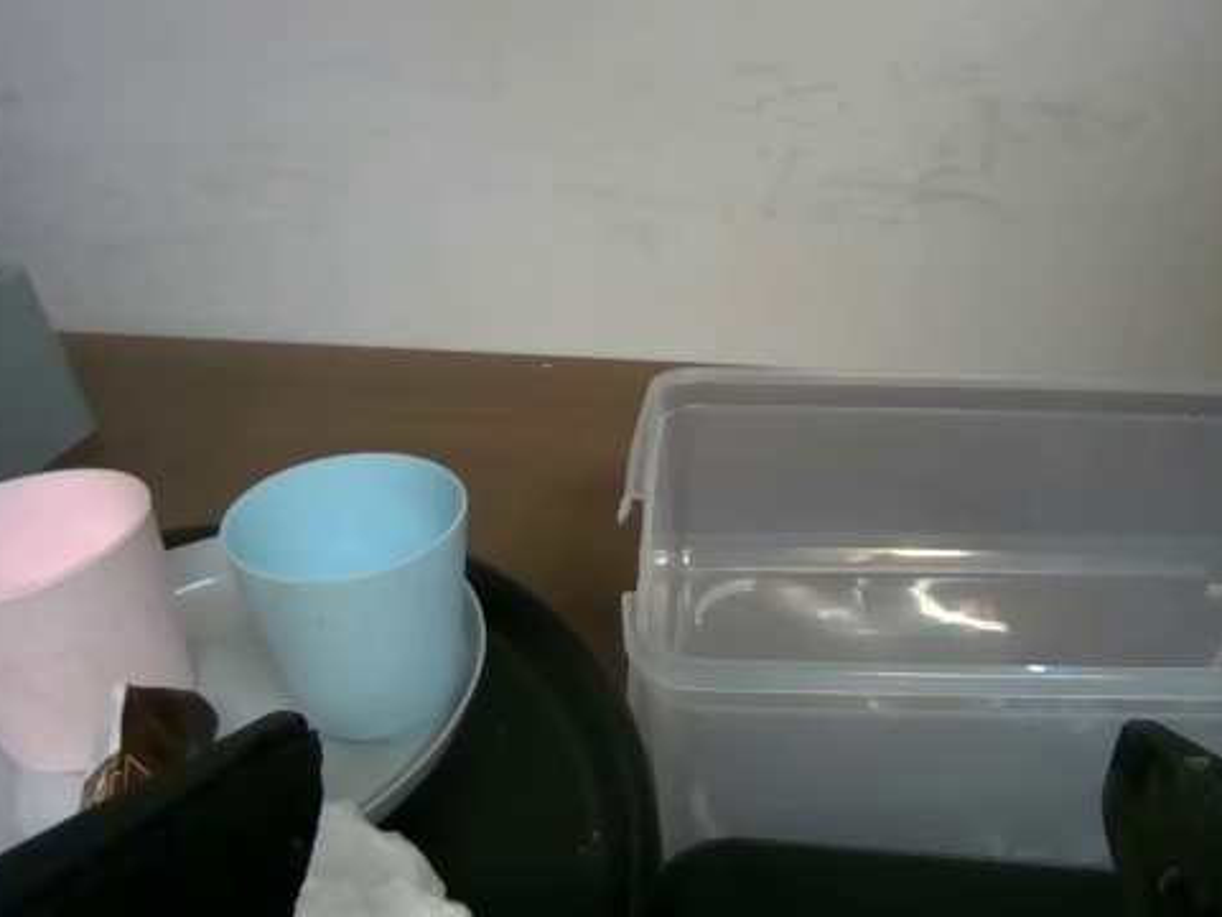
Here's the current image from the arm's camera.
Q: Determine whether the blue cup at (344, 533) must move left or right to become horizontally centred in the image.
A: right
Q: Against the blue cup at (344, 533), is the pink cup at (39, 622) positioned right or left in this shot?
A: left
Q: Is the width of the blue cup at (344, 533) small enough for fingers that open to 5 cm? Yes or no?
A: no
